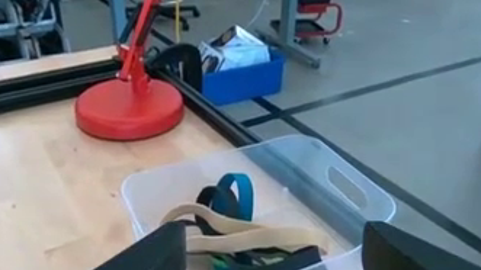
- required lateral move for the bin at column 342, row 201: right
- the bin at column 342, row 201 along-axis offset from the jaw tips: 30.2 centimetres
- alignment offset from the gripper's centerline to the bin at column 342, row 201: 9.6 centimetres right and 13.6 centimetres down
